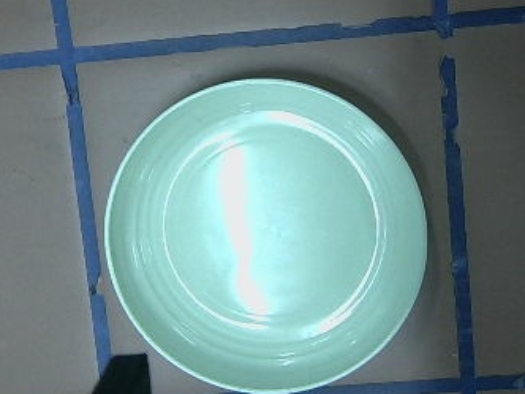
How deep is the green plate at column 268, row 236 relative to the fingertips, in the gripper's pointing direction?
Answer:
318 mm
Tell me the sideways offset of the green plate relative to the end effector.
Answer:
41 mm left
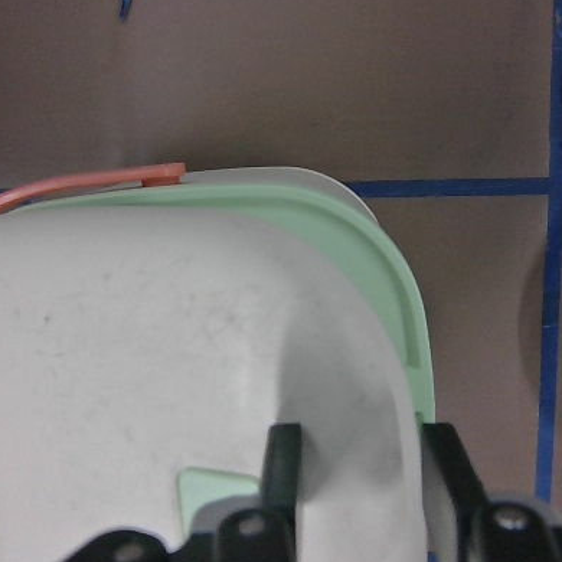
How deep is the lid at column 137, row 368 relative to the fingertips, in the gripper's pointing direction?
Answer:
33 mm
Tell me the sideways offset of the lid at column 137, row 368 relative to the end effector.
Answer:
62 mm left
